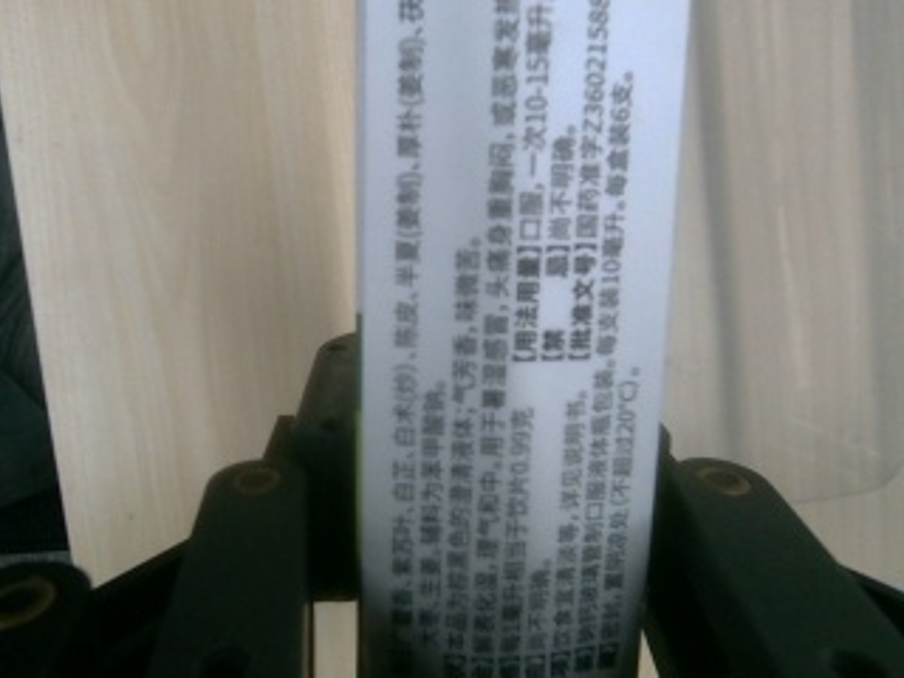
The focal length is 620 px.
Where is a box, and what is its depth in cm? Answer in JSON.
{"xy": [524, 283], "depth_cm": 6.2}
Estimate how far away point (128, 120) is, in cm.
26.0
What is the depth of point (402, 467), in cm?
6.5
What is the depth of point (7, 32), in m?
0.253
